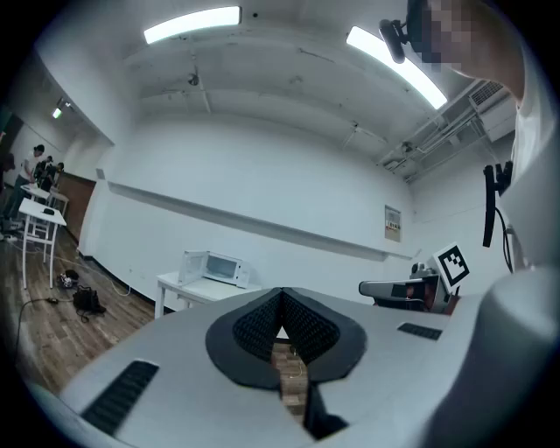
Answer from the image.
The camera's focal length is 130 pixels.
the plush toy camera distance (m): no plush toy visible
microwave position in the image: (213, 267)
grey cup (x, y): not visible
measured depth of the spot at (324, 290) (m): 1.58
